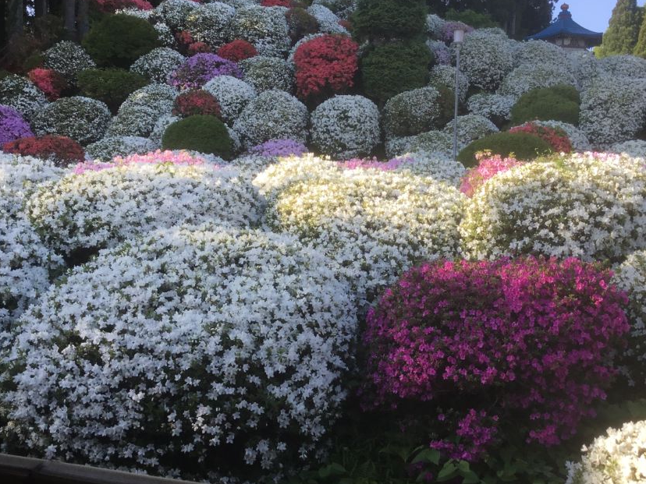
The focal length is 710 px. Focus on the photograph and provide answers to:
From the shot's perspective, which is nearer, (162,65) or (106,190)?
(106,190)

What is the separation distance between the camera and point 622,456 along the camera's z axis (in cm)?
299

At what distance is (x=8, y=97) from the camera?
1829 cm

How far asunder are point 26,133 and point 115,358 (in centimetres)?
1511

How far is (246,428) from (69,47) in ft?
61.6

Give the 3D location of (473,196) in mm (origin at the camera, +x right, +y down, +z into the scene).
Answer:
(1296, -388, 6070)

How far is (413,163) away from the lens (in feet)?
34.8

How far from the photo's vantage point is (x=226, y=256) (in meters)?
4.71

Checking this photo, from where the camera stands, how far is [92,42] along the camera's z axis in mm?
20318

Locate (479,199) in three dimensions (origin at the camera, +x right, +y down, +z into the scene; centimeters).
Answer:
(128, -35, 579)

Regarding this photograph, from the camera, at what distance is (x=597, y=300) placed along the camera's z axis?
401 centimetres

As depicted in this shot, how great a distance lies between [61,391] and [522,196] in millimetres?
3621

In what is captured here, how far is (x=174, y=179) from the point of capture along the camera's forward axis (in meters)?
6.30

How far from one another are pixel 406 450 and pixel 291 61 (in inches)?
674

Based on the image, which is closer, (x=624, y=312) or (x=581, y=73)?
(x=624, y=312)

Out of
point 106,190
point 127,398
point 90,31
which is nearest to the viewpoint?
point 127,398

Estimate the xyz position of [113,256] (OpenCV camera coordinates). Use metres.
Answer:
(-1.40, 0.10, 4.89)

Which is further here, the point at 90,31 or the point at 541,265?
the point at 90,31

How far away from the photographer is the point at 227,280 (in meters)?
4.49

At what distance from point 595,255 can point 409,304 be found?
6.42 ft

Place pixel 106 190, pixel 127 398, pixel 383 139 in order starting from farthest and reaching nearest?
pixel 383 139, pixel 106 190, pixel 127 398

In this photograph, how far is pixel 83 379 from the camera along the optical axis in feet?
12.7

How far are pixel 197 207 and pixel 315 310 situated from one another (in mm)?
2185
